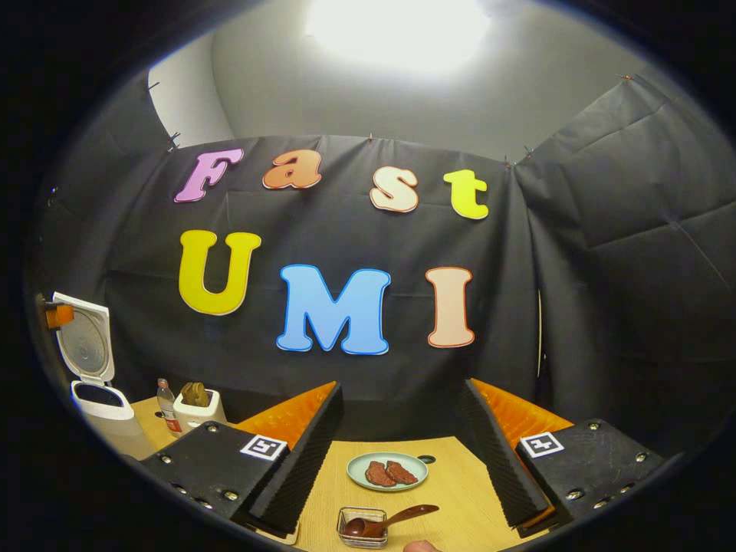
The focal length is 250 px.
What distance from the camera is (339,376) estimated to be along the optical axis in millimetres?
721

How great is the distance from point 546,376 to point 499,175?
3.484 feet

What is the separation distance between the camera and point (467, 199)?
94.4 cm

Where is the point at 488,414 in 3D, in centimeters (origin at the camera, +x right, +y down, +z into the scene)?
(5.5, 7.6, 9.0)

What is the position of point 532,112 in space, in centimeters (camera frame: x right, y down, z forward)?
(129.8, -159.6, 125.8)

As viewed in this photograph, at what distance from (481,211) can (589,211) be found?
18.47 inches

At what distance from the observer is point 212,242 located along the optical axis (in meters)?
0.759

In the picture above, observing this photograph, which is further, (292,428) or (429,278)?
(429,278)

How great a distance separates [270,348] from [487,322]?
0.753 metres

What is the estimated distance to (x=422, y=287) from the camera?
82.5cm

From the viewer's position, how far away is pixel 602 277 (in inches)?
18.82

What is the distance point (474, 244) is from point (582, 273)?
0.432 m

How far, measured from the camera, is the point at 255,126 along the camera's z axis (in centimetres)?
246.0

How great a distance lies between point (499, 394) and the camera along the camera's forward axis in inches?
4.31

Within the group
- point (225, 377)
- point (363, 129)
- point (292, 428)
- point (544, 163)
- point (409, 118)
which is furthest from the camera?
point (363, 129)

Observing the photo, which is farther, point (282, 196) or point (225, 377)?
point (282, 196)

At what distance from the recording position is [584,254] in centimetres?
56.1

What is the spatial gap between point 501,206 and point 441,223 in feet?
1.076

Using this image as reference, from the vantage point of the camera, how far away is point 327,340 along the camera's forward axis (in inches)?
29.44

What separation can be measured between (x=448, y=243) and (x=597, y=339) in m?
0.660

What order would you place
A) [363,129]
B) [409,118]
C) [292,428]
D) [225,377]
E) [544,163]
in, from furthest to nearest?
[363,129]
[409,118]
[544,163]
[225,377]
[292,428]

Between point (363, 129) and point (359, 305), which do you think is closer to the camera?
point (359, 305)

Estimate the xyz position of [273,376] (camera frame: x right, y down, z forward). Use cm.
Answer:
(-31.6, 36.2, 69.6)
